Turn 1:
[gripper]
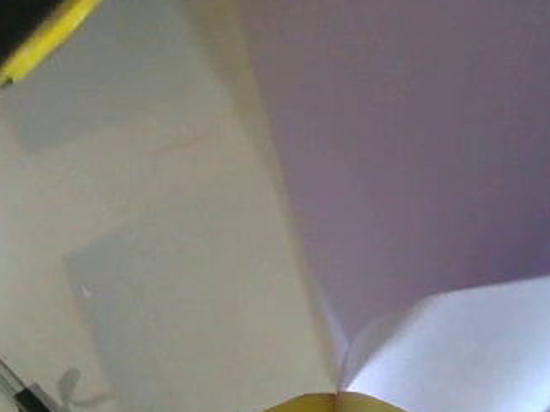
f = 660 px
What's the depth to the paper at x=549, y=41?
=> 8.0 cm
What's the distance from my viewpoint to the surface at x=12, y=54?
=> 8.1 cm
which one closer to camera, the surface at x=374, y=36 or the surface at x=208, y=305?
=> the surface at x=374, y=36
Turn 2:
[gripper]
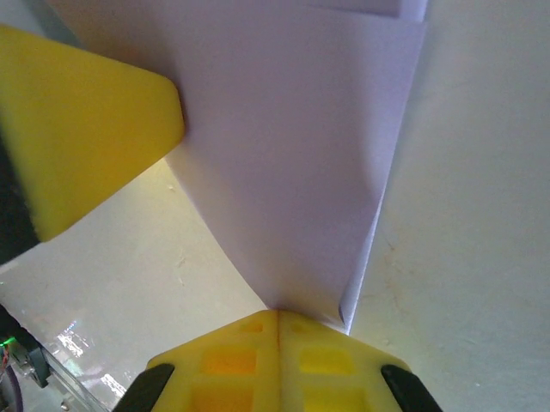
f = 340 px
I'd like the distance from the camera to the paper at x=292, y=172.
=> 7.2 cm
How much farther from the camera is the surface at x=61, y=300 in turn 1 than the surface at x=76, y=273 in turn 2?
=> 14.8 cm
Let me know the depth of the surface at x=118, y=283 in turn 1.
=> 24.5 cm
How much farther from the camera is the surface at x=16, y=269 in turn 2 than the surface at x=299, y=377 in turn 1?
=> 6.2 cm
